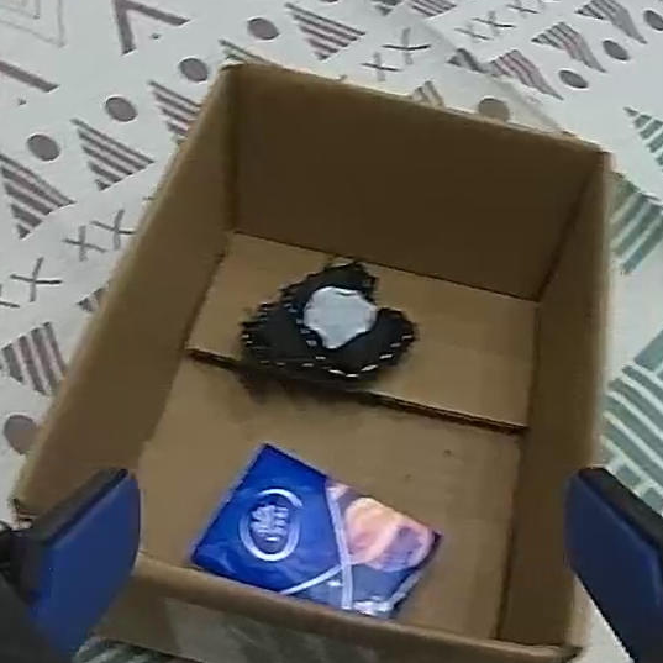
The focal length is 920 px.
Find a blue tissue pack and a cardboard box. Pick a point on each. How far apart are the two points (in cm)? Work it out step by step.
Blue tissue pack: pixel (293, 531), depth ≈ 29.7 cm
Cardboard box: pixel (478, 225), depth ≈ 37.4 cm
Difference across the image ≈ 12.7 cm
Depth difference = 37.4 - 29.7 = 7.7 cm
Straight-line distance = sqrt(difference across the image^2 + depth difference^2) = sqrt(12.7^2 + 7.7^2) = 14.9 cm
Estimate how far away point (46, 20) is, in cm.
46.4
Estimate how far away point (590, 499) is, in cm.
13.2
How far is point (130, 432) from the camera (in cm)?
31.5
